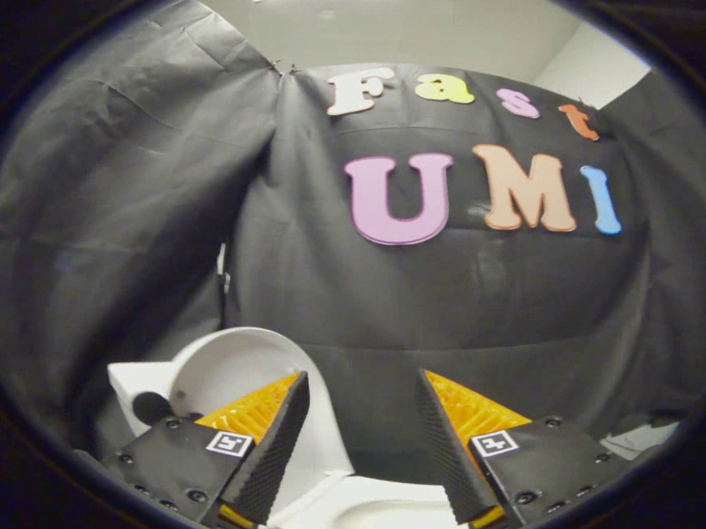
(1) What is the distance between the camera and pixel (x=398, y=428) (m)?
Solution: 0.566 m from the camera.
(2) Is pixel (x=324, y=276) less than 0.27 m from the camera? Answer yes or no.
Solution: no
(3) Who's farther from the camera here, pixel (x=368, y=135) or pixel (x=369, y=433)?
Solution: Pixel (x=368, y=135) is farther.
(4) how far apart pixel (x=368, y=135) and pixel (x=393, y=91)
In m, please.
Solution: That's roughly 0.256 m.
